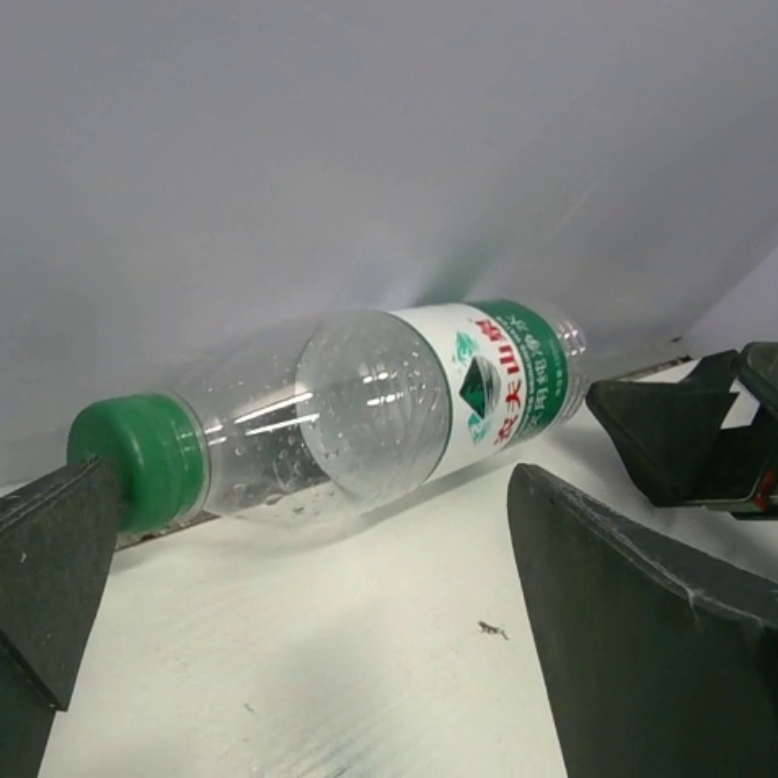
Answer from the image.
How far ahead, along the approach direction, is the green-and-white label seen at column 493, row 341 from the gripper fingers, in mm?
~90 millimetres
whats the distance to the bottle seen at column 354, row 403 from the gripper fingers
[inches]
~2.3 inches
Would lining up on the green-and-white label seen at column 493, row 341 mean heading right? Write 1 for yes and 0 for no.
1
